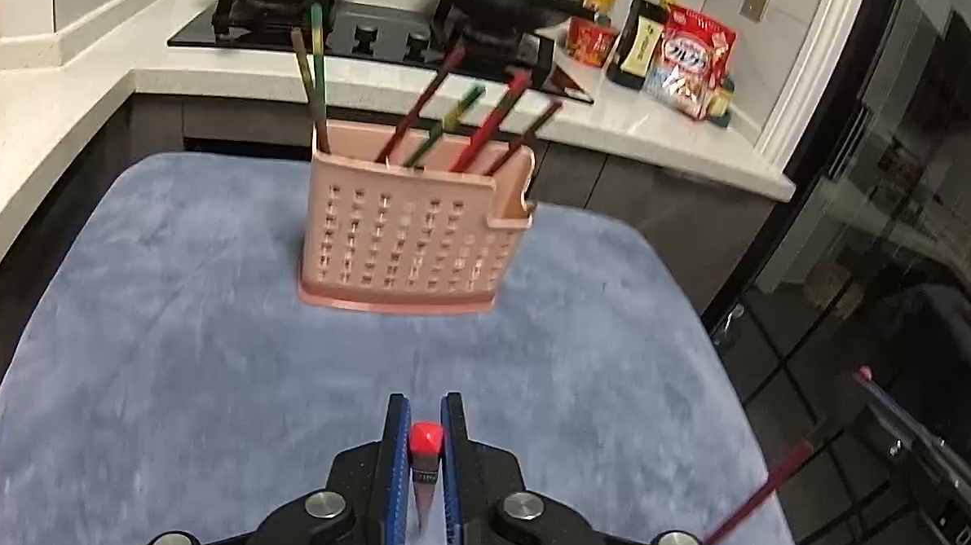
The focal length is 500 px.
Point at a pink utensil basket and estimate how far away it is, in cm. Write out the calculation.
Location: (393, 239)
Endpoints: (308, 211), (522, 234)
Apparent size = √((522 - 308)² + (234 - 211)²) = 215 px
True size ≈ 17.7 cm
Distance = focal length × true size / apparent size = 500 × 17.7 / 215 = 41.2 cm
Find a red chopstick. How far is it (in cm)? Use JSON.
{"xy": [456, 54], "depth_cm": 36.3}
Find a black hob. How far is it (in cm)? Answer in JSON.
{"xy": [249, 18], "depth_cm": 78.9}
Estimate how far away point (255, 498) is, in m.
0.287
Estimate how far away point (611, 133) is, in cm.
77.9
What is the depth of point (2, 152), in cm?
39.3
